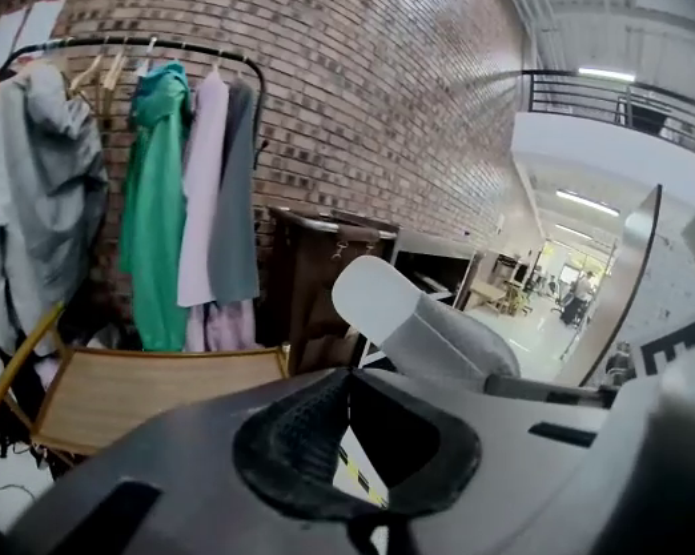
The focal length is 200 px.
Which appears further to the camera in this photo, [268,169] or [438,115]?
[438,115]

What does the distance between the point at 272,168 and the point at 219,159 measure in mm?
488

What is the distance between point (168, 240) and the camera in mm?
360

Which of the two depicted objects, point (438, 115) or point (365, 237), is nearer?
point (365, 237)

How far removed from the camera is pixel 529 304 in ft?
12.66

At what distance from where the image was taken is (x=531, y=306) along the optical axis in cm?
385.3

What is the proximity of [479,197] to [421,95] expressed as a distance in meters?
1.44

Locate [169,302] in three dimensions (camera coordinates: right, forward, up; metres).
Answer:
(-0.442, 0.404, -0.064)

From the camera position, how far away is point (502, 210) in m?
2.61

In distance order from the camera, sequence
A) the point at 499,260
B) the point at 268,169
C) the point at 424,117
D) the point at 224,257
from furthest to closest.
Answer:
the point at 499,260, the point at 424,117, the point at 268,169, the point at 224,257

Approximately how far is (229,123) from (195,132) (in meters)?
0.09

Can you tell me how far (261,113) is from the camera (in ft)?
1.71

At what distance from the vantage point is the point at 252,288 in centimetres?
48.7

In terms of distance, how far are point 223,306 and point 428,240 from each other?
77.8 centimetres

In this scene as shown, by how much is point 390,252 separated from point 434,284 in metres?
0.67

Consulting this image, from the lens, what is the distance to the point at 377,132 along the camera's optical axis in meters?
1.00

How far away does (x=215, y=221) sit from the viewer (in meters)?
0.40

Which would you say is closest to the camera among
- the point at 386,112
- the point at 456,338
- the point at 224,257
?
the point at 456,338

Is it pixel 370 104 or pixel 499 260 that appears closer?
pixel 370 104

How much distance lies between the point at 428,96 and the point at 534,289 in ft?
16.78

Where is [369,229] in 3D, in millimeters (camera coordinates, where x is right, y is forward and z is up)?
(65, 588, 143)

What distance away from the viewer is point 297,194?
0.92 meters

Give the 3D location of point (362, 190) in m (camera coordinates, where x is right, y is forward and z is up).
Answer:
(0.090, 1.118, 0.506)
